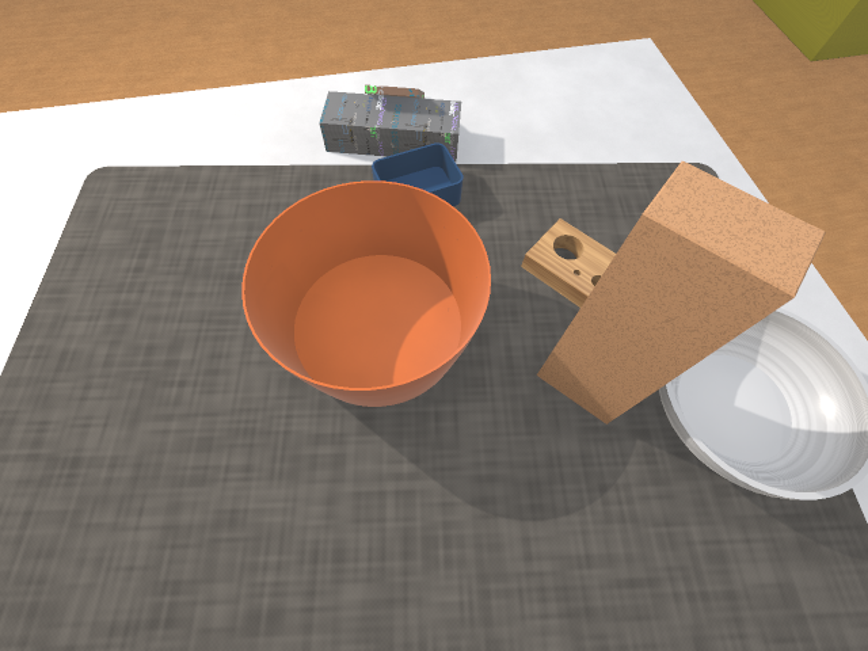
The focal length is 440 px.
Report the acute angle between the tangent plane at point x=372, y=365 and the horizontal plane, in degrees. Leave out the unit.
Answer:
0
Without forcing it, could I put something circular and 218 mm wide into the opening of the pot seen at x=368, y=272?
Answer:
No.
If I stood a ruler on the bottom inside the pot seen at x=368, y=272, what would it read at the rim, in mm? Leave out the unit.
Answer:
67
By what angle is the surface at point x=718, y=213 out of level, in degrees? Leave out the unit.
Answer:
0
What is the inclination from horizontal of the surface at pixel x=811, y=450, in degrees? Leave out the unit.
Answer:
43
